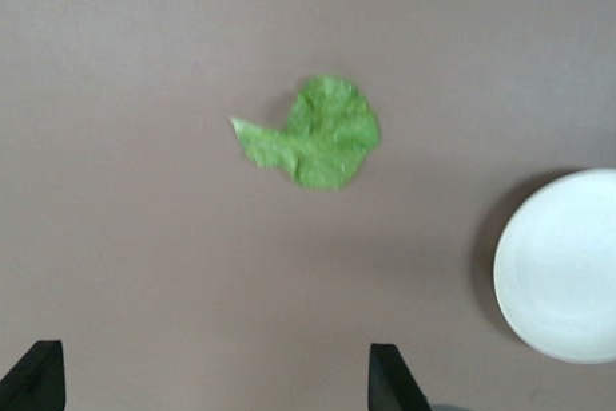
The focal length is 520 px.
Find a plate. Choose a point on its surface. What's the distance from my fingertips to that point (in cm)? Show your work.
Where the fingertips would meet: pixel (216, 373), depth ≈ 16.4 cm
Plate: pixel (584, 251), depth ≈ 59.6 cm
Forward = object depth − fingertip depth = 59.6 − 16.4 = 43.2 cm
Right of the fingertips ≈ 40.0 cm
Down from the fingertips ≈ 2.3 cm
Straight-line distance = √(forward² + right² + down²) = √(43.2² + 40.0² + 2.3²) = 58.9 cm
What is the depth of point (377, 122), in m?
0.598
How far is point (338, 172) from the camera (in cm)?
60.5
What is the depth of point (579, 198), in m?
0.587
